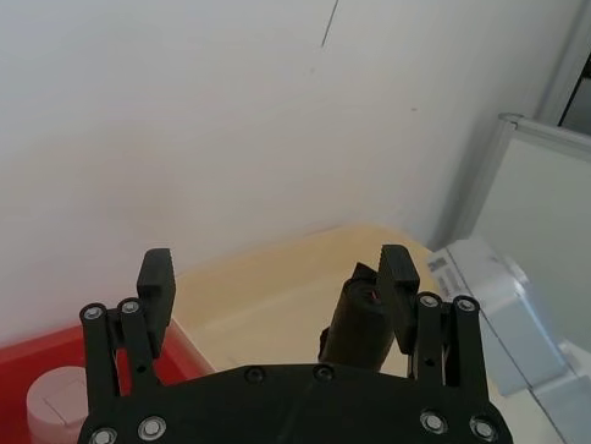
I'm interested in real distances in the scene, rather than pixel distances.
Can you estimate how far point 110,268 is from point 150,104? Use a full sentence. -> The direct distance between point 150,104 and point 110,268 works out to 148 millimeters.
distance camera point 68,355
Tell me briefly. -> The distance between the lens and point 68,355 is 392 millimeters.
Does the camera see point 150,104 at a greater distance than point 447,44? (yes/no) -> No
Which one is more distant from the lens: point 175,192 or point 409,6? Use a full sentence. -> Of point 175,192 and point 409,6, the camera is farther from point 409,6.
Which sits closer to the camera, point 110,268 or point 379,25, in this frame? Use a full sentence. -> When point 110,268 and point 379,25 are compared by distance to the camera, the closer is point 110,268.
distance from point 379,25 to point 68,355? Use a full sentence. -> A string stretched from point 379,25 to point 68,355 would measure 453 millimeters.
